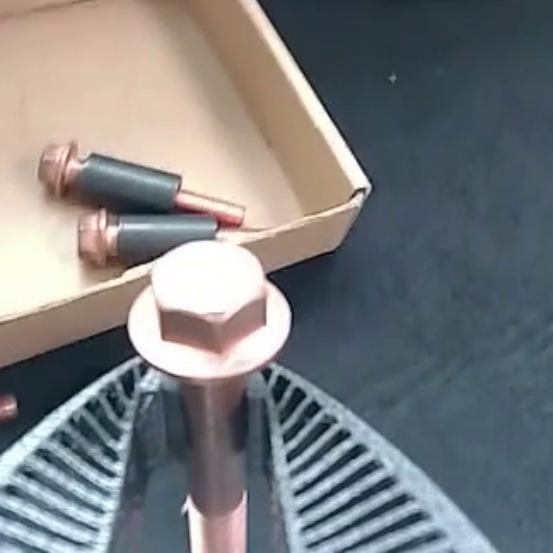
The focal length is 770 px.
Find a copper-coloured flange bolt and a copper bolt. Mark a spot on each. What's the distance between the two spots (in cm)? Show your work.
Copper-coloured flange bolt: pixel (116, 185), depth ≈ 27.6 cm
Copper bolt: pixel (209, 325), depth ≈ 10.4 cm
Offset in the image plane ≈ 6.2 cm
Depth offset = 27.6 − 10.4 = 17.2 cm
Straight-line distance = √(offset in the image plane² + depth offset²) = √(6.2² + 17.2²) = 18.3 cm
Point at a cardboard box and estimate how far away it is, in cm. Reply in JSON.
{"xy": [113, 34], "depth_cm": 32.8}
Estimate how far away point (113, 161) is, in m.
0.28
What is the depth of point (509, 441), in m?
0.28
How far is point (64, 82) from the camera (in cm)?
31.2
